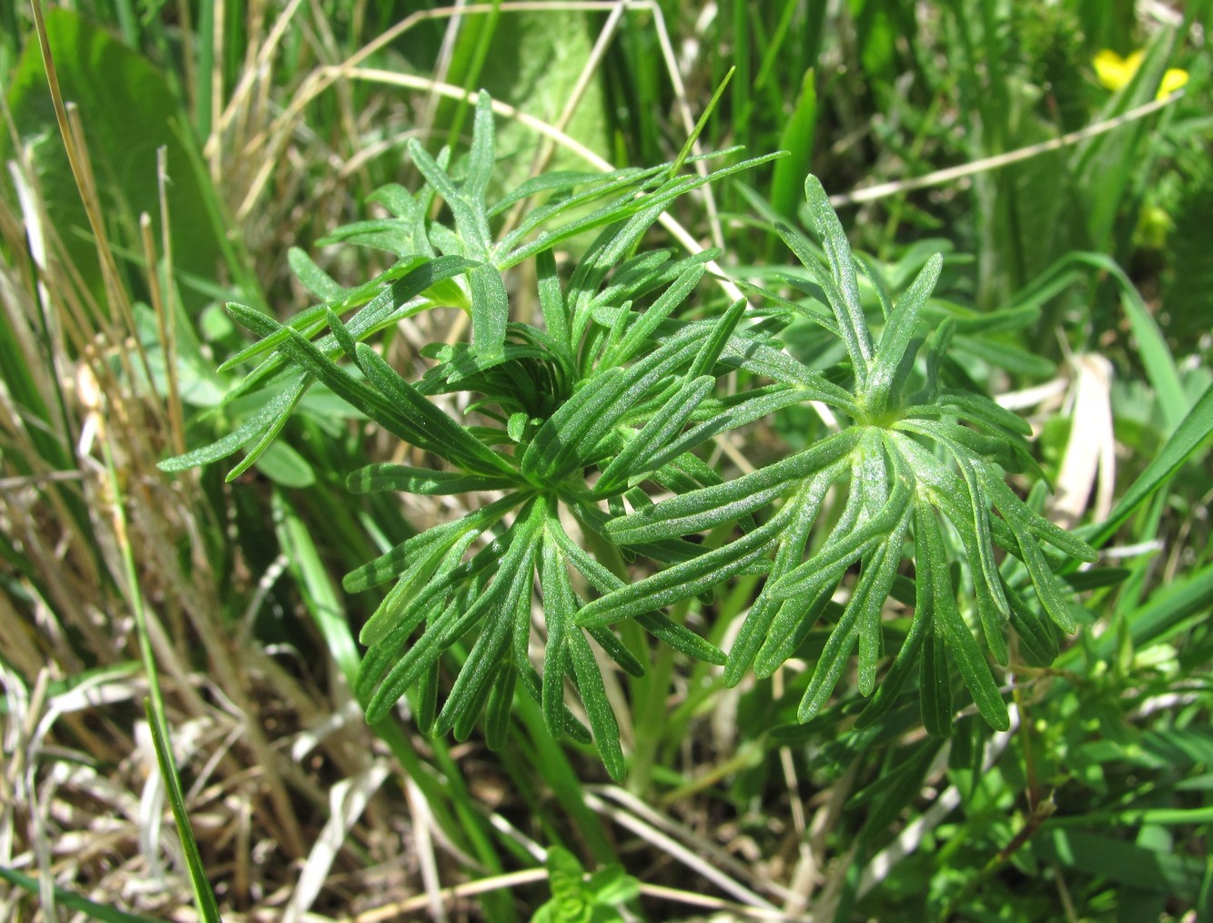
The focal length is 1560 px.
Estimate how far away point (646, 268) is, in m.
0.188
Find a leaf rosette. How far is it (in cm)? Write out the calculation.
Position in the image: (889, 507)
Opposite edges: (812, 177), (933, 730)
Apparent size = sqrt((933 - 812)^2 + (730 - 177)^2) = 566 px
Physical size: about 6.2 cm
Depth = focal length * physical size / apparent size = 1560 * 6.2 / 566 = 17.1 cm
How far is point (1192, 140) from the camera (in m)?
0.328
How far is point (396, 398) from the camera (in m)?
0.172
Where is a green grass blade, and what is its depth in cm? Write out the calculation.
Position in the image: (182, 819)
Opposite edges: (148, 697), (211, 921)
Apparent size = sqrt((211 - 148)^2 + (921 - 697)^2) = 233 px
Physical size: about 2.8 cm
Depth = focal length * physical size / apparent size = 1560 * 2.8 / 233 = 18.7 cm
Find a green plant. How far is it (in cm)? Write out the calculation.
Position in the image: (636, 443)
Opposite edges: (250, 349), (1087, 552)
Apparent size = sqrt((1087 - 250)^2 + (552 - 349)^2) = 861 px
Physical size: about 9.7 cm
Depth = focal length * physical size / apparent size = 1560 * 9.7 / 861 = 17.6 cm
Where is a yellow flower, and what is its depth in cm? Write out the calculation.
Position in the image: (1128, 68)
Opposite edges: (1093, 62), (1186, 83)
Apparent size = sqrt((1186 - 1093)^2 + (83 - 62)^2) = 95 px
Physical size: about 2.1 cm
Depth = focal length * physical size / apparent size = 1560 * 2.1 / 95 = 34.5 cm
